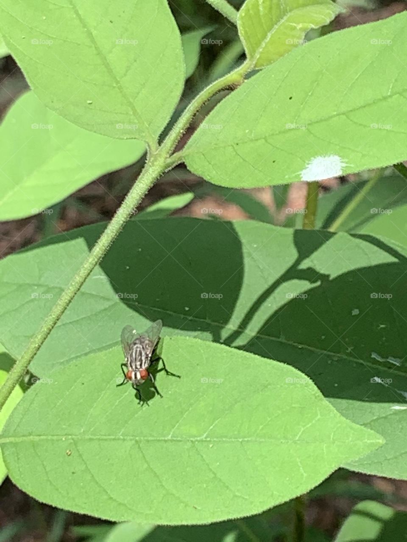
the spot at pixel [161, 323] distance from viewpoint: 15.5 centimetres
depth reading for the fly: 14.3 centimetres
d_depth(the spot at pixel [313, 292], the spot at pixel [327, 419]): 5.0 centimetres
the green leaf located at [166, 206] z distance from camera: 21.5 centimetres
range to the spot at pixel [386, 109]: 11.3 centimetres
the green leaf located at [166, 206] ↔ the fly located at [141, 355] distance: 7.6 centimetres
